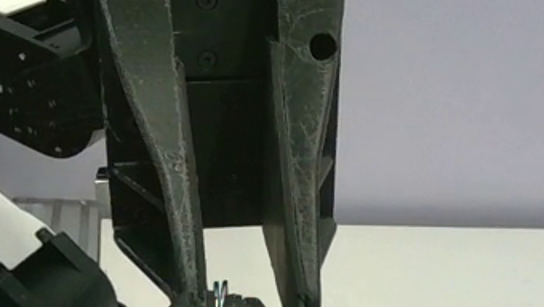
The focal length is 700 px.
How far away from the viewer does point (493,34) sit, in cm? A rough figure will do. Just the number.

74

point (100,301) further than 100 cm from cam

no

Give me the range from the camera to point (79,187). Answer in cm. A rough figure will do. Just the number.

74

